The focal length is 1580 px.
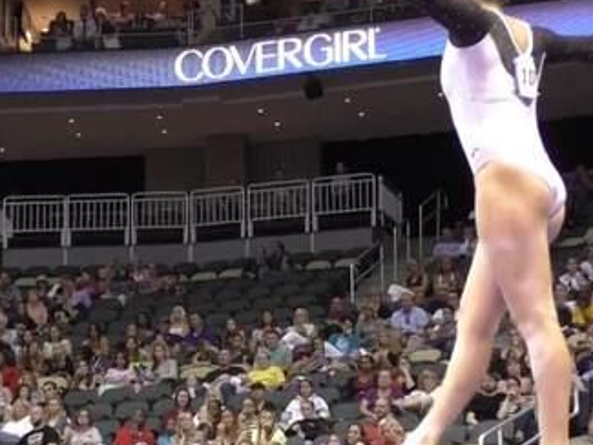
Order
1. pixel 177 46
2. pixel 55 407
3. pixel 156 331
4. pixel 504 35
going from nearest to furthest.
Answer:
1. pixel 504 35
2. pixel 55 407
3. pixel 156 331
4. pixel 177 46

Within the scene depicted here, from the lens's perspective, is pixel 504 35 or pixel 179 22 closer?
pixel 504 35

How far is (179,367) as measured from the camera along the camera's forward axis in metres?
16.5

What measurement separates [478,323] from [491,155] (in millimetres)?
498

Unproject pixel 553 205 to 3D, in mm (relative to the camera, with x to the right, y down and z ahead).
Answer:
(731, -49, 4561)

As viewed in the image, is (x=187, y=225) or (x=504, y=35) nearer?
(x=504, y=35)

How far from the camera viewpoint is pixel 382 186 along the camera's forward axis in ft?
70.5

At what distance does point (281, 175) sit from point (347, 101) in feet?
7.44

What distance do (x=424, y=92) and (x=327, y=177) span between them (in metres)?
1.85

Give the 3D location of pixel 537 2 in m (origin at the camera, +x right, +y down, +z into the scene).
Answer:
(2.97, -2.72, 19.83)

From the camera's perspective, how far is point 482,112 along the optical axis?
4.54 metres

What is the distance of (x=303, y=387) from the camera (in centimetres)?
1381

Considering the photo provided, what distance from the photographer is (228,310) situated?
18321 millimetres

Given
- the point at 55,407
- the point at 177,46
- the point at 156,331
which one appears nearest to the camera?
the point at 55,407

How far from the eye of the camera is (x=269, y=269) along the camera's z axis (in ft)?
65.4

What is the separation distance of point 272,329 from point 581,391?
543 cm

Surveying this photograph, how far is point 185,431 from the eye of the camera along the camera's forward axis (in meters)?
13.2

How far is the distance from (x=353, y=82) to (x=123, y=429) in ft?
27.5

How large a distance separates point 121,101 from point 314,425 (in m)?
9.53

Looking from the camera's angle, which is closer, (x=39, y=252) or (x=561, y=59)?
(x=561, y=59)

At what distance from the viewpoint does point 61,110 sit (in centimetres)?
2237

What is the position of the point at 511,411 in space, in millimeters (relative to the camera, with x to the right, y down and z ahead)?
(1713, 1507, 12729)

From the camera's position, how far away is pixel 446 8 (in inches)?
173
